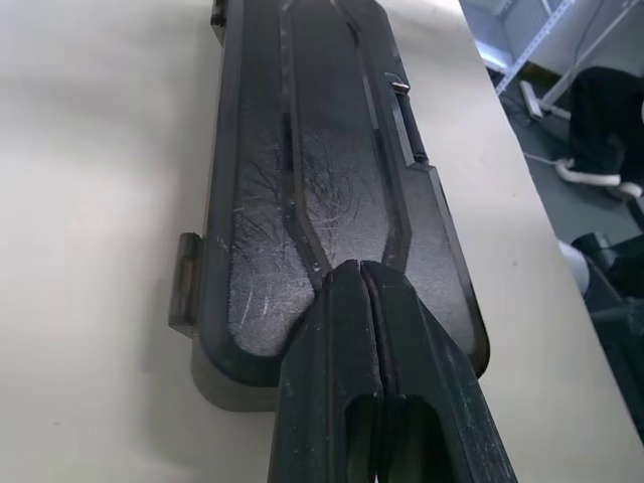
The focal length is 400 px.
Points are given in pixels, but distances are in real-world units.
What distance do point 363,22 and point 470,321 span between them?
0.139 meters

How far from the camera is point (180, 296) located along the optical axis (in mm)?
90

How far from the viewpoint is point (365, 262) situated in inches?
3.77

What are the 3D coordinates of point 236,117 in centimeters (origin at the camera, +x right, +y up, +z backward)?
(-2.4, 3.6, -11.3)

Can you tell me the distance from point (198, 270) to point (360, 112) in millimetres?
79

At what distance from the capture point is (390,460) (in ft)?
0.201

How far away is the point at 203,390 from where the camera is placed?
94mm

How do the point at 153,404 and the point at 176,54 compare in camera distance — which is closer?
the point at 153,404

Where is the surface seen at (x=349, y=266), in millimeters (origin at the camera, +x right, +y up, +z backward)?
(6, -5, -94)

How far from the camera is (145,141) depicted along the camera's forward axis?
0.439 ft

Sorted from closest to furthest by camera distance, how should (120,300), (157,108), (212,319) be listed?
(212,319) < (120,300) < (157,108)

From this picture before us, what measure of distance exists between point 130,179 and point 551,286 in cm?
16.9

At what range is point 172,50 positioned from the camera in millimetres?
162

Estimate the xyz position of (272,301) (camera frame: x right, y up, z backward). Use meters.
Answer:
(-0.011, -0.013, -0.088)

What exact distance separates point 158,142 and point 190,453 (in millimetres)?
98

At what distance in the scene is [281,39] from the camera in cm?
14.0

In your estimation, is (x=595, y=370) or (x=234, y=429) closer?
(x=234, y=429)

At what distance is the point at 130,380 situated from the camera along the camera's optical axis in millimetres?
94

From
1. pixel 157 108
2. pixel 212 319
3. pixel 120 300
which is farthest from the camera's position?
pixel 157 108

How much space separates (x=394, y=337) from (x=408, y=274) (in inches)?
1.63

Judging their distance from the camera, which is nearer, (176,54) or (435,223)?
(435,223)

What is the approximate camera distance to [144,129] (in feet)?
0.447

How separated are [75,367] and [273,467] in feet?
0.214
